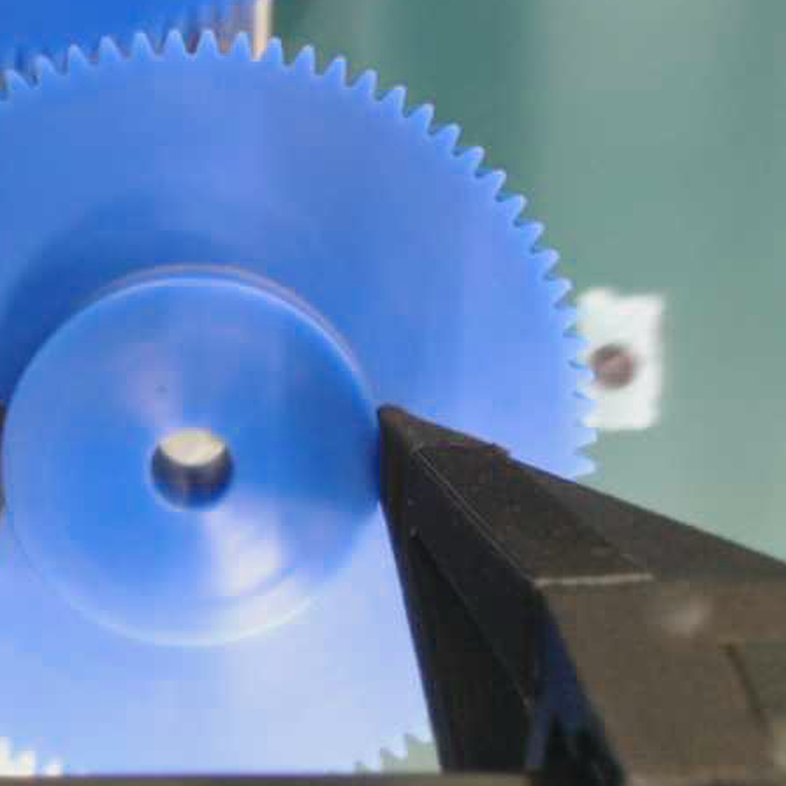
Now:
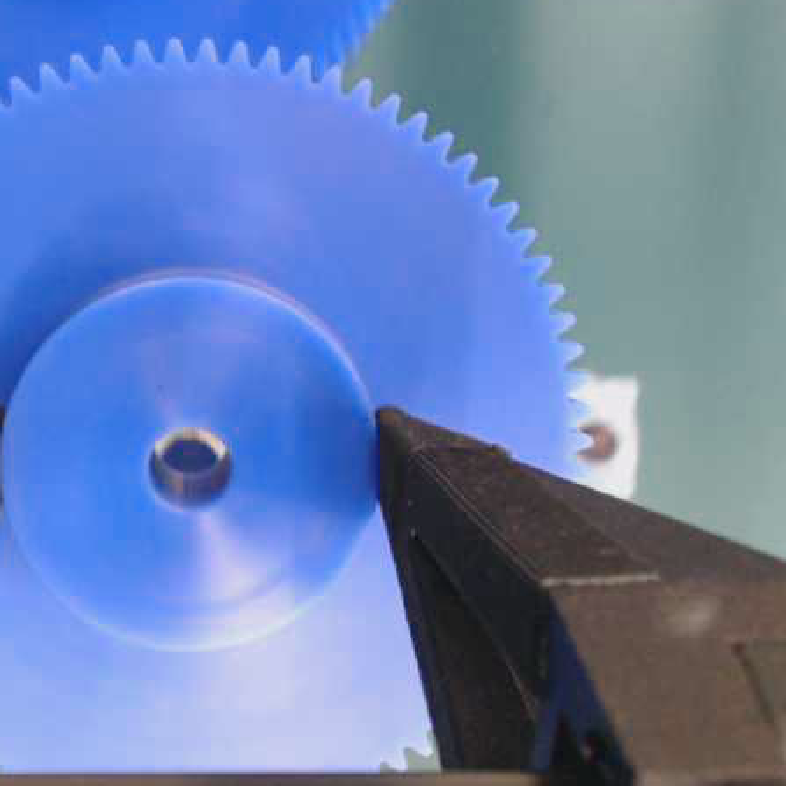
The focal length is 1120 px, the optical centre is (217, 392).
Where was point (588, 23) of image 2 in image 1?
out of view
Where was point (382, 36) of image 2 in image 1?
out of view
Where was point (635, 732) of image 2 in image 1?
on the gripper
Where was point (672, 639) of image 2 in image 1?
on the gripper
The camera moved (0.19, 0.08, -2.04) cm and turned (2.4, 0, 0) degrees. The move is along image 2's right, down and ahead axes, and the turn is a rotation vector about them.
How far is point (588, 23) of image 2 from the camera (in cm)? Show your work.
Match in image 1: out of view, so can't triangulate
Depth ≈ 27.2 cm
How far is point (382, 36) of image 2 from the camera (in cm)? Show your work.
Match in image 1: out of view, so can't triangulate
Depth ≈ 27.4 cm
